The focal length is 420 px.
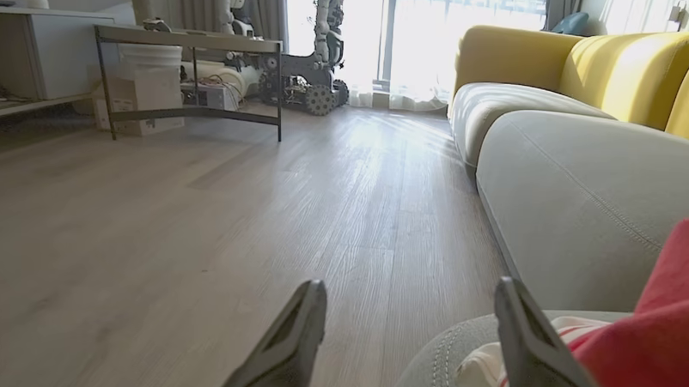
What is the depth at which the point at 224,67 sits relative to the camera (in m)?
3.197

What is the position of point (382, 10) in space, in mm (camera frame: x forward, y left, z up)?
(3621, -324, 1503)

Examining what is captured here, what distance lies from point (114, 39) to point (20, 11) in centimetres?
31.2

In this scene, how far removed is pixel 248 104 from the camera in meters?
3.307

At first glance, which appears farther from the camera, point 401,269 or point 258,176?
point 258,176

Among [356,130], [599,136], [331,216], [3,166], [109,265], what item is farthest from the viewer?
[356,130]

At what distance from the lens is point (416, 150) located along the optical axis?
2312mm

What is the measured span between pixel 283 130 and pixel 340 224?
1.357 metres

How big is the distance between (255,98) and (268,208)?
7.484 ft

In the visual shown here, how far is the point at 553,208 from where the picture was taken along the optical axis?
70.7cm

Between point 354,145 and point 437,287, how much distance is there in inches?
57.04

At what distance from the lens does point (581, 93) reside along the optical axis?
203.6 centimetres

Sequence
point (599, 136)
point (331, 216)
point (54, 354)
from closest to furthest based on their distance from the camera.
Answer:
point (54, 354)
point (599, 136)
point (331, 216)

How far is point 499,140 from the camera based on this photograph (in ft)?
4.098

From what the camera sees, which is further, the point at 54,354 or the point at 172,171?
the point at 172,171

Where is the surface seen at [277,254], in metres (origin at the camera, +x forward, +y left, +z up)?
(1.131, 0.171, -0.160)

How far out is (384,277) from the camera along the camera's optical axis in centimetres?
103.6

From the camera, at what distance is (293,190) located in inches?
63.13

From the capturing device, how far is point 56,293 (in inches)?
37.07

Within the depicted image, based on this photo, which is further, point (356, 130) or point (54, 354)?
point (356, 130)

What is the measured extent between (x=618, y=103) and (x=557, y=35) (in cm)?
100.4

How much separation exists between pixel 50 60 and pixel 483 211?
1863 millimetres

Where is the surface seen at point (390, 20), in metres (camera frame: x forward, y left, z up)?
(3.631, -0.389, 1.434)
